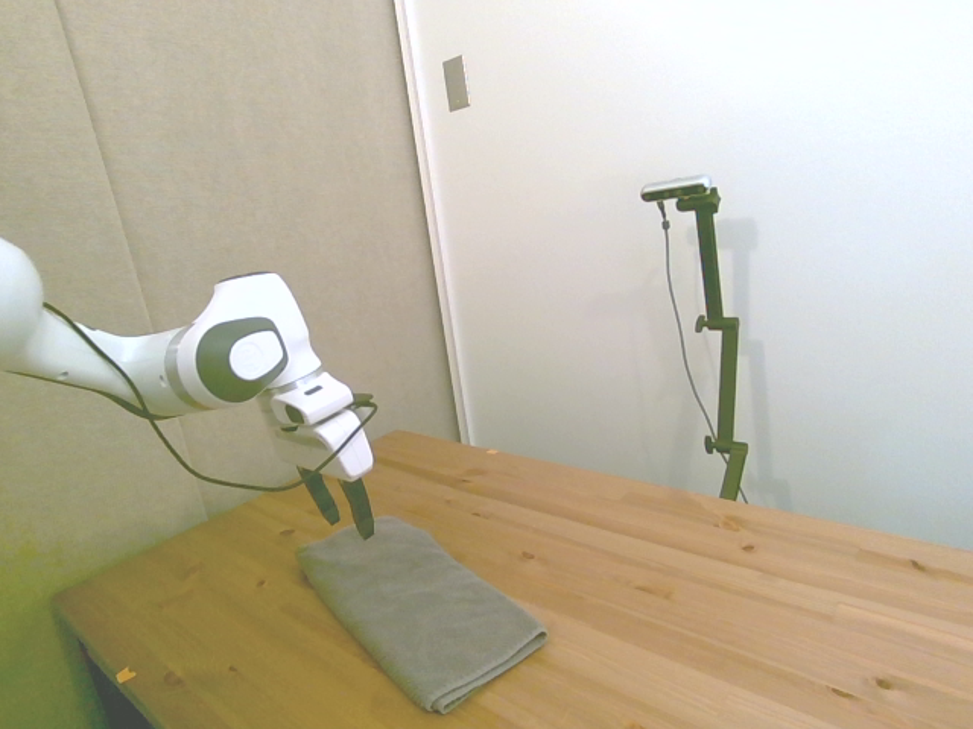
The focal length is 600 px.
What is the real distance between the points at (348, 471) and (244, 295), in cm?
22.4
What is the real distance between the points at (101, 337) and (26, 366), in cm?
8.5
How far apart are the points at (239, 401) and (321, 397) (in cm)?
9.0
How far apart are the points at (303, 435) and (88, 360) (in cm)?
23.7
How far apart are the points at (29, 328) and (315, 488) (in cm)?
40.9
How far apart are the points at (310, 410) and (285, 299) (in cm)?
13.2
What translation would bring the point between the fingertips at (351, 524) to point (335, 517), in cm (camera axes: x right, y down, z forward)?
-2.9, -0.3, 2.8
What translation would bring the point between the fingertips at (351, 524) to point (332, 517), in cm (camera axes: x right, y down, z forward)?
-3.2, -0.4, 2.5
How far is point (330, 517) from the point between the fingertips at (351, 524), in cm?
4.2
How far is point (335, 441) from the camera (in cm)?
66.9
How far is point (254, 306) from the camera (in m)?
0.65
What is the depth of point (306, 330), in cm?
71.1
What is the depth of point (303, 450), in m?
0.75
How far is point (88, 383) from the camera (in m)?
0.60
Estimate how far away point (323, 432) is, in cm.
66.6
